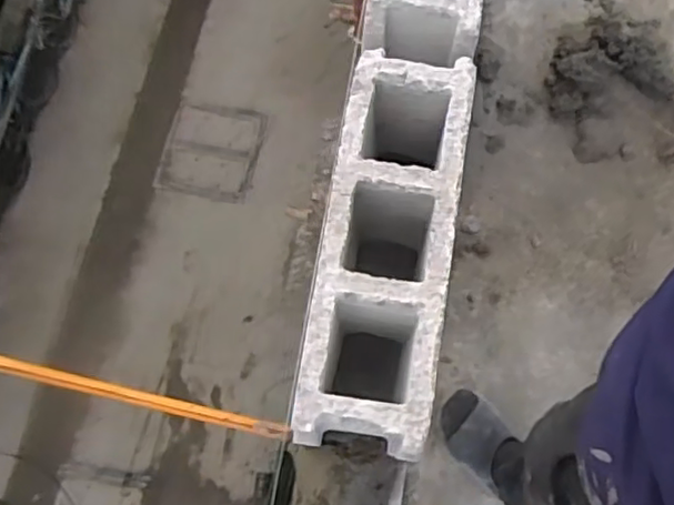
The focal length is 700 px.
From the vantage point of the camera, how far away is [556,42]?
1.399 m

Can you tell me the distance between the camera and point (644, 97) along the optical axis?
133.9cm

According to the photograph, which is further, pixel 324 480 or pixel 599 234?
pixel 599 234

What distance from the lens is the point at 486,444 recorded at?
3.748 ft

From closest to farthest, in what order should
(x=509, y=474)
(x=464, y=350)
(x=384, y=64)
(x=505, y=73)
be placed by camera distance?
1. (x=384, y=64)
2. (x=509, y=474)
3. (x=464, y=350)
4. (x=505, y=73)

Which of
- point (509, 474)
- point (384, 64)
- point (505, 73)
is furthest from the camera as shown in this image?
point (505, 73)

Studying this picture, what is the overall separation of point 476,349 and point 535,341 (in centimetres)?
11.3

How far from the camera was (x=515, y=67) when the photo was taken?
4.532 feet

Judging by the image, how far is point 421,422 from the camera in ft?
1.967

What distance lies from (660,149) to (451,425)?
0.686 m

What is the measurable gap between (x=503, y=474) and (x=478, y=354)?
25.4 cm

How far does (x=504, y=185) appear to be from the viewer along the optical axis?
52.63 inches

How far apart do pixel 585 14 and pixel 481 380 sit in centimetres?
79.4

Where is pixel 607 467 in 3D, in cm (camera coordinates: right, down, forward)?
(17.5, 14.0, 43.8)

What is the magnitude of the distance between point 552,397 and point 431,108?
27.63 inches

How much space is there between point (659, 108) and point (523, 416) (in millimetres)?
669

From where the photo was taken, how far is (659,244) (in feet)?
4.168

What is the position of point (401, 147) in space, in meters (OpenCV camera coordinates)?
(0.079, -0.128, 0.844)

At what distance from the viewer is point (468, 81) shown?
0.683 metres

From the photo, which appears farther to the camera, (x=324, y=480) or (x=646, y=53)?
(x=646, y=53)

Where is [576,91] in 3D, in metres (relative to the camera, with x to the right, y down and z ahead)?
(0.470, -0.315, 1.336)

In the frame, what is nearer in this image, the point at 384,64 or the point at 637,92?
the point at 384,64

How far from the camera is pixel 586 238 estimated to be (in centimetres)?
129.8
